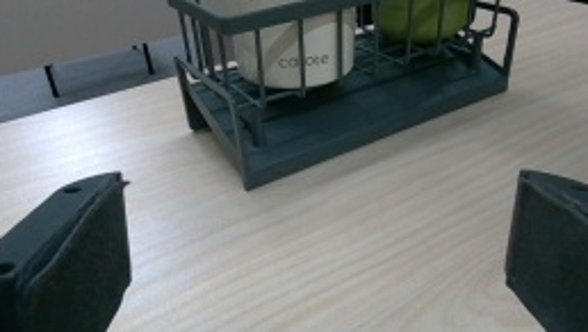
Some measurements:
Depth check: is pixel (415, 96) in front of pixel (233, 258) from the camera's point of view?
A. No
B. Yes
A.
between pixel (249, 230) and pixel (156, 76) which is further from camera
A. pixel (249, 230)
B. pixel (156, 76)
B.
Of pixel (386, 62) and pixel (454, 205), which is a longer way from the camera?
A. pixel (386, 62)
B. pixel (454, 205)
A.
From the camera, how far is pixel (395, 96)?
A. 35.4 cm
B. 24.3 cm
A.
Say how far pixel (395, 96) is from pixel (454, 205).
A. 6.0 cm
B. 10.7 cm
B.
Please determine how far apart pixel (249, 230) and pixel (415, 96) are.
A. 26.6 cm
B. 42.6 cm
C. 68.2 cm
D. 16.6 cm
D.
